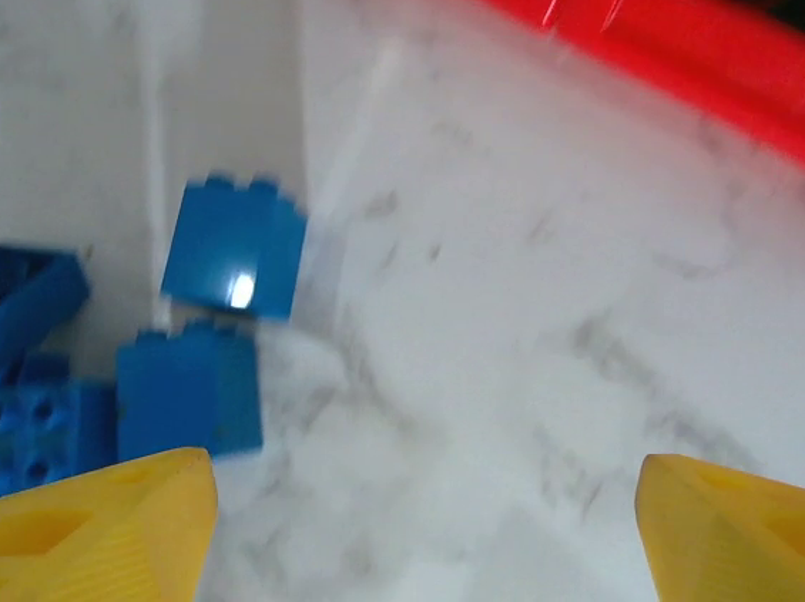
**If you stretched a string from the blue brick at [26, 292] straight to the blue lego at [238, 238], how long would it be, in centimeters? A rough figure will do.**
about 7 cm

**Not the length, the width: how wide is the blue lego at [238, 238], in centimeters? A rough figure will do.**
about 4 cm

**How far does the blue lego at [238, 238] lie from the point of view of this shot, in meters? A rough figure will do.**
about 0.17 m

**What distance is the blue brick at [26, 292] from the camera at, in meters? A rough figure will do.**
about 0.18 m

